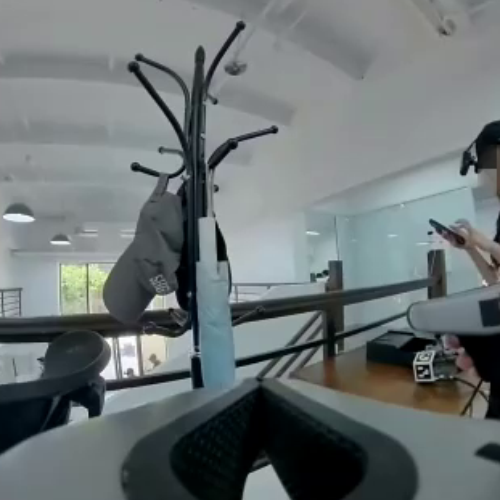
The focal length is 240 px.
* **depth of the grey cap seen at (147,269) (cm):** 40.9
